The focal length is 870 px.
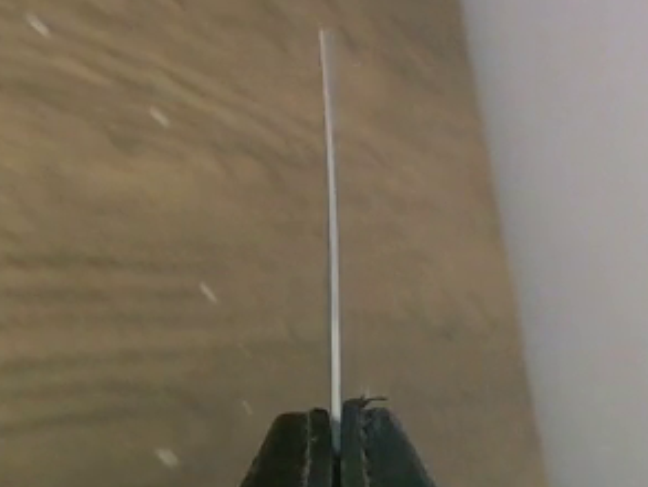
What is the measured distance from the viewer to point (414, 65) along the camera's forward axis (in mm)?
692

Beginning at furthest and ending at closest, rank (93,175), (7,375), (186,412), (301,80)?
(301,80) → (186,412) → (93,175) → (7,375)

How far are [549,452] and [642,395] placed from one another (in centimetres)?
10.0

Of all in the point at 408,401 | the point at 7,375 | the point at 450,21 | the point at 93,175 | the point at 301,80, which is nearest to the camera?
the point at 7,375

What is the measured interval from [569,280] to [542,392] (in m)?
0.106

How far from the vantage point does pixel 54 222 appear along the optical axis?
0.340m

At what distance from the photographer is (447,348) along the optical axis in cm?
63.9

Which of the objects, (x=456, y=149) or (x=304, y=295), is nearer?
(x=304, y=295)

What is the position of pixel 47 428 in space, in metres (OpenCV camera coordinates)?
(-0.100, 0.066, 0.322)

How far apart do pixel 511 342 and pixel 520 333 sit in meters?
0.075

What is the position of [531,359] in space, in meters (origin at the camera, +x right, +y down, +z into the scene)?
(0.194, 0.106, 0.821)

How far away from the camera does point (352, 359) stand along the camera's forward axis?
520 millimetres

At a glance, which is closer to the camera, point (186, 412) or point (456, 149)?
point (186, 412)

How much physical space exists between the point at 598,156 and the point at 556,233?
0.082 m

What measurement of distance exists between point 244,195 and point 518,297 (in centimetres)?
44.6

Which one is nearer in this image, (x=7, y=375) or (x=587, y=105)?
(x=7, y=375)

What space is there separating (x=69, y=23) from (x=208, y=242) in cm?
12.2

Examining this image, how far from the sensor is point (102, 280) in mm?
358

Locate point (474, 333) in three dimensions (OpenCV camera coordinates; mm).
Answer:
(118, 69, 691)

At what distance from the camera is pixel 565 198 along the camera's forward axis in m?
0.815

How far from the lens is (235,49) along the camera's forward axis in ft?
1.547

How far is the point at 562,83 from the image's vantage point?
823 millimetres

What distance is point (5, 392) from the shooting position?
30.9 cm
